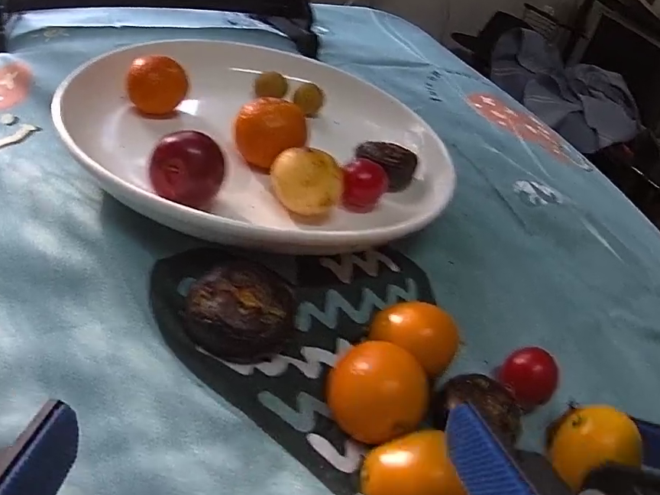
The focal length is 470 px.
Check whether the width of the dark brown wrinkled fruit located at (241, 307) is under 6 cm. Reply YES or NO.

YES

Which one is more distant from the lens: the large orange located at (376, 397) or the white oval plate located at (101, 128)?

white oval plate

